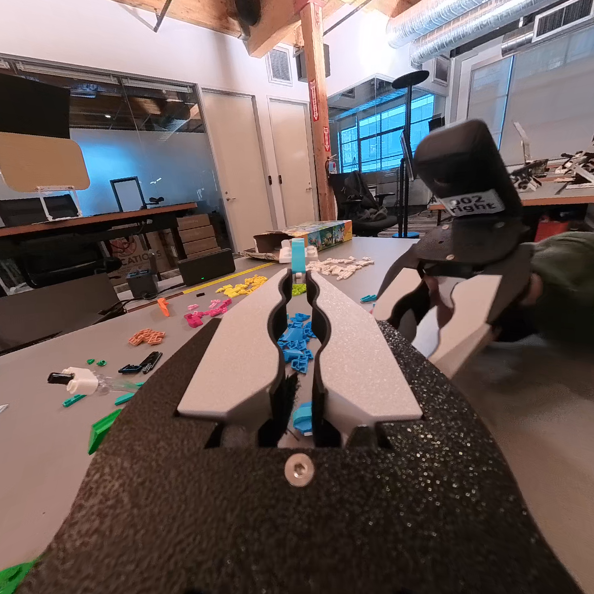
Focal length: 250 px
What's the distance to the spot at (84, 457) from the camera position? 0.19 metres or so.
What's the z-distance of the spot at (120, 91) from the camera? It's 3.04 metres away.
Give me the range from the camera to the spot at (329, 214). Somewhere near 3.85 metres.
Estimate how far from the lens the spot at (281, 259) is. Its depth is about 0.16 metres.
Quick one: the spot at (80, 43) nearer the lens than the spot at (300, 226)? No.
